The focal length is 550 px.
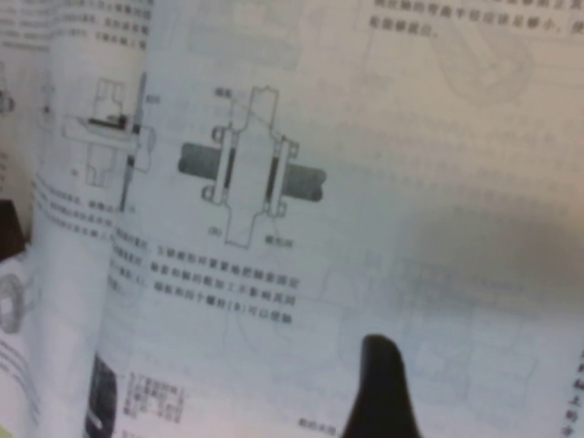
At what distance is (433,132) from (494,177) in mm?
17

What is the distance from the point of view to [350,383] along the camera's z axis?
139 millimetres

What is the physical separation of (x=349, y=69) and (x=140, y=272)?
3.13 inches

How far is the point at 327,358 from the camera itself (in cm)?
14.1

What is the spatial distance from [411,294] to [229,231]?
5.0cm

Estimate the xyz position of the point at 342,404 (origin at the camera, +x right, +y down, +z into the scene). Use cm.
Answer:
(1.3, 4.4, 14.0)

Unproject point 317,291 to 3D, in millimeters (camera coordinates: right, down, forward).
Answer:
(7, 15, 140)

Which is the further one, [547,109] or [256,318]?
[256,318]

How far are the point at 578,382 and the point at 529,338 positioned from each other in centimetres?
1.4

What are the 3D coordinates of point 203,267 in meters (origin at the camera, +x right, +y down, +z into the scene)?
(-0.024, 0.010, 0.150)

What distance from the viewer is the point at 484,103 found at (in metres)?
0.126

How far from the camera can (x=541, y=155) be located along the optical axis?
0.403ft

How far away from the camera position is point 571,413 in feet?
0.407

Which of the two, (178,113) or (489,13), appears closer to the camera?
(489,13)

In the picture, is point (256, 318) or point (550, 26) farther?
point (256, 318)

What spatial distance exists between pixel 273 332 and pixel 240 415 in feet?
0.082

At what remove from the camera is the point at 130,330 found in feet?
0.523

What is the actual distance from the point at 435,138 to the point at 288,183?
0.037 metres

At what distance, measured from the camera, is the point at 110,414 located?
0.164 metres

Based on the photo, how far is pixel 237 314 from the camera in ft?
0.484

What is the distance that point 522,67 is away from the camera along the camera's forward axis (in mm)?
123
